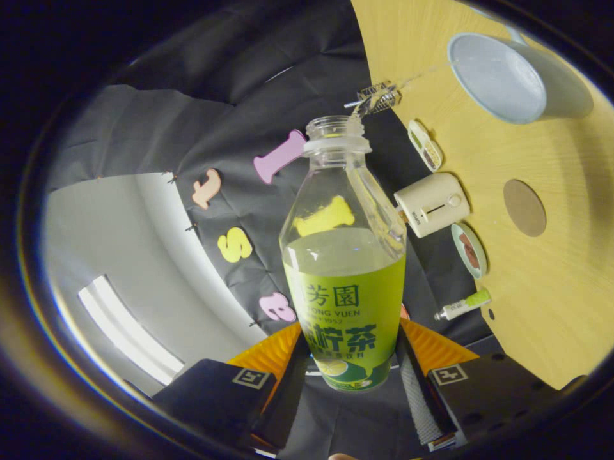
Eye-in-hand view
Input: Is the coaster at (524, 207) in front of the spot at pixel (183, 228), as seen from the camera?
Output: yes
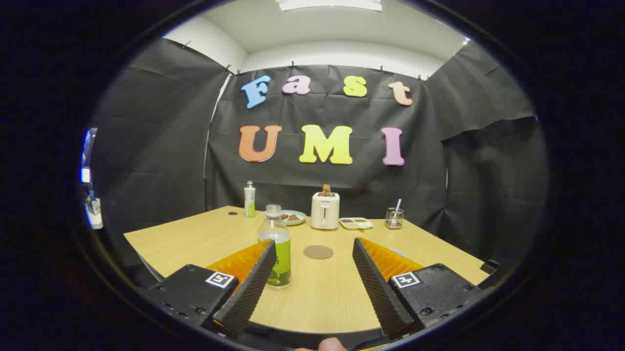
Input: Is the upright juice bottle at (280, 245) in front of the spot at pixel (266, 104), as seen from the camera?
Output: yes
